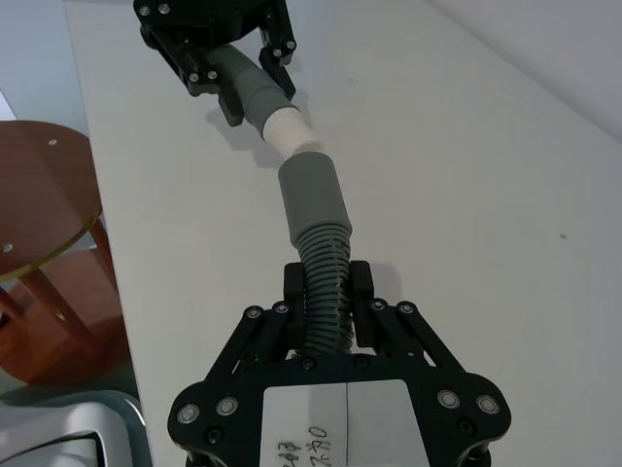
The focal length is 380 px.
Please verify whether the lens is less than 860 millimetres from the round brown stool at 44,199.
Yes.

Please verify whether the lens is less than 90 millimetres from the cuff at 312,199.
No.

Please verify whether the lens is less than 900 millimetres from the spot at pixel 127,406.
Yes.

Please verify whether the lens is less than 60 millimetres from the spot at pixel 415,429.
No.

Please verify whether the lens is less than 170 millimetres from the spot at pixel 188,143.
No.

